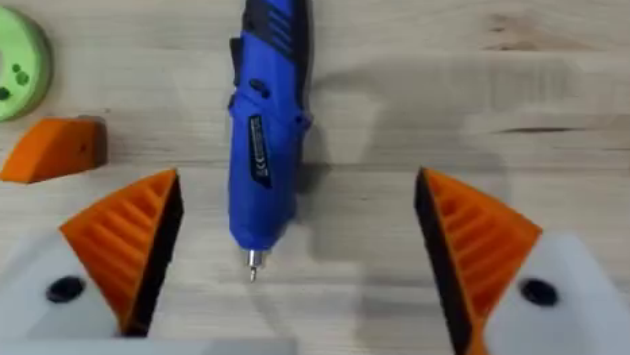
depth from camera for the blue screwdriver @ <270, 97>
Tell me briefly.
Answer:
Depth: 33.2 cm.
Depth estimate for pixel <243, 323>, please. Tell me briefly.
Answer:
I'd estimate 39.3 cm.
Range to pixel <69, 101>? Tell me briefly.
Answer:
I'd estimate 37.3 cm.
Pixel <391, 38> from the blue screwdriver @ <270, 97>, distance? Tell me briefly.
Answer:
Straight line: 10.6 cm.
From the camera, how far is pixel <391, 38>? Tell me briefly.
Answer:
Estimated at 36.6 cm.
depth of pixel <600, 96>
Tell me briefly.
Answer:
Somewhere near 37.0 cm.
